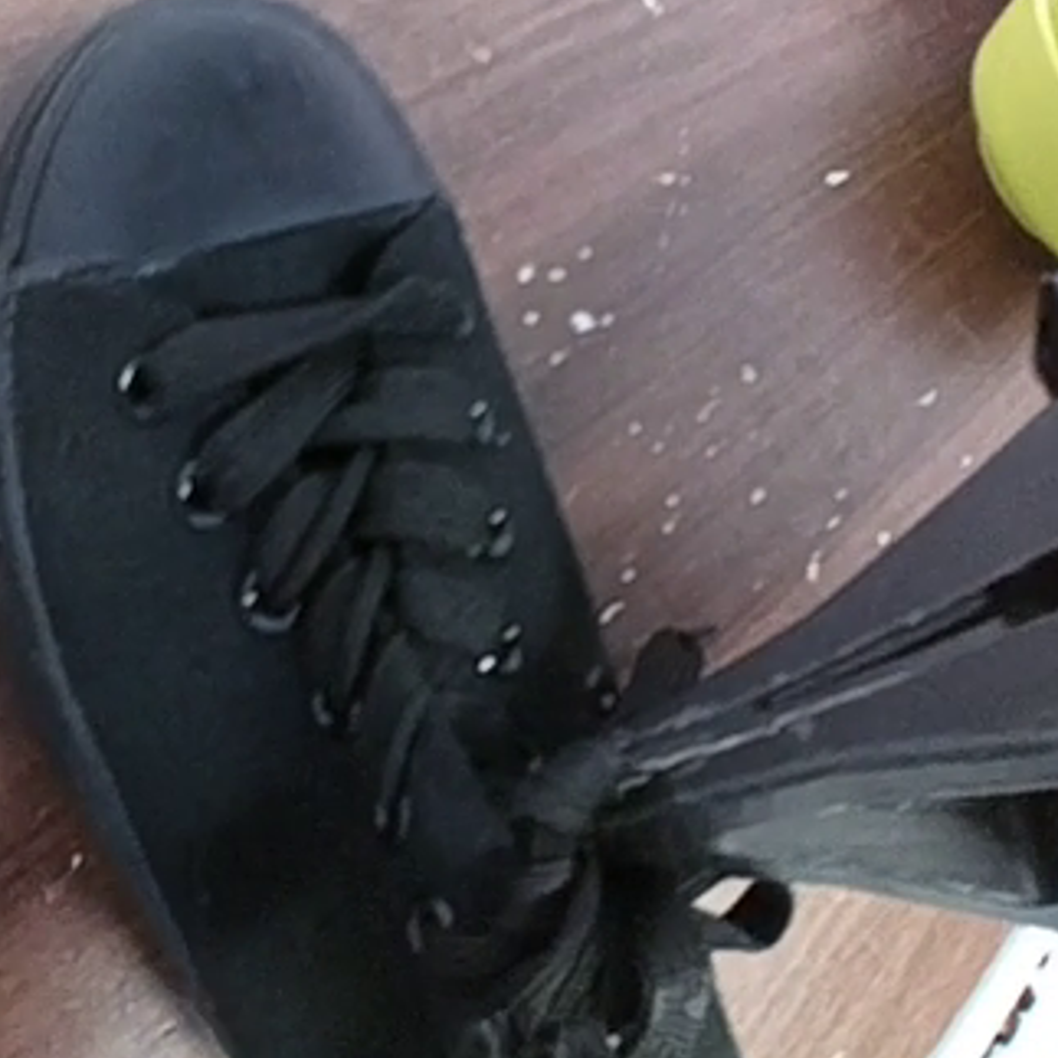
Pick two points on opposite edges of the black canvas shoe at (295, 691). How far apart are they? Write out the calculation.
True size ≈ 7.7 cm
Edges: (73, 782), (580, 576)
Size in the image = √((580 - 73)² + (782 - 576)²) = 547 px
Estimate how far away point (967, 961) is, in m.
0.238
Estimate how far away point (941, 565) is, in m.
0.120
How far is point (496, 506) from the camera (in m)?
0.150
